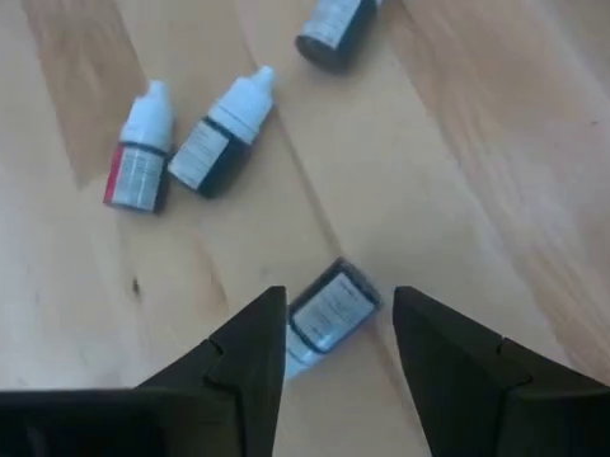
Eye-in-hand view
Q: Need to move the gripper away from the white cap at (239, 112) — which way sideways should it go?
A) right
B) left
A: A
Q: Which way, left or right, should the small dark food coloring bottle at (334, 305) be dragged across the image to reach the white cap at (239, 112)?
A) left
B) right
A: A
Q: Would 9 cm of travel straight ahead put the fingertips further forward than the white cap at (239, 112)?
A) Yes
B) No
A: A
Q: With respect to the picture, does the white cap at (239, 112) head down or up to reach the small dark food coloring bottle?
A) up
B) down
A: B
